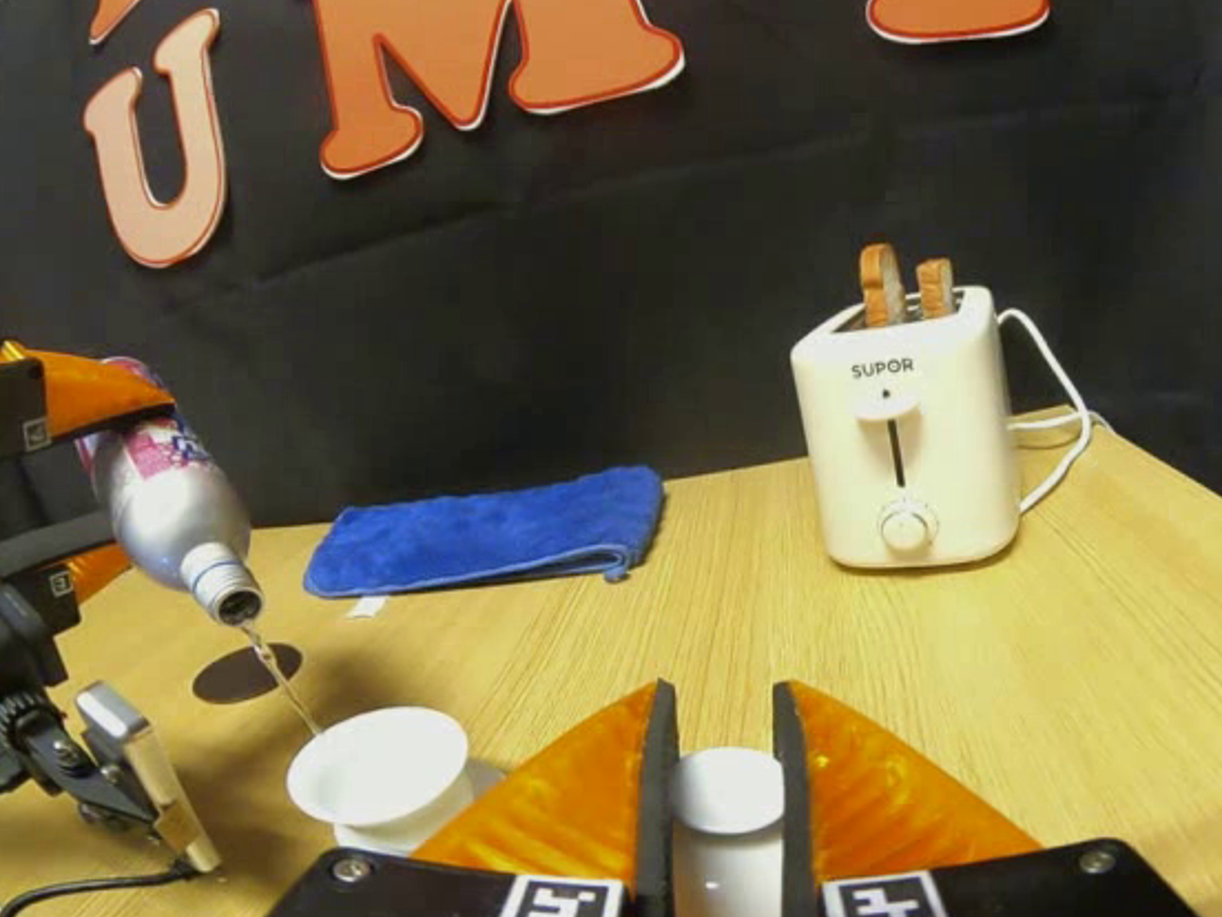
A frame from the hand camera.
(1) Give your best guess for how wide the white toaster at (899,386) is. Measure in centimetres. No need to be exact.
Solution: 12
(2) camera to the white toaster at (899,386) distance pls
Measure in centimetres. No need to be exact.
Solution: 38
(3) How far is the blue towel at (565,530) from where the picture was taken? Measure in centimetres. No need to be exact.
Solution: 56
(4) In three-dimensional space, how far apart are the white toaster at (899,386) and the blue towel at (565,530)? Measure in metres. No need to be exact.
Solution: 0.32
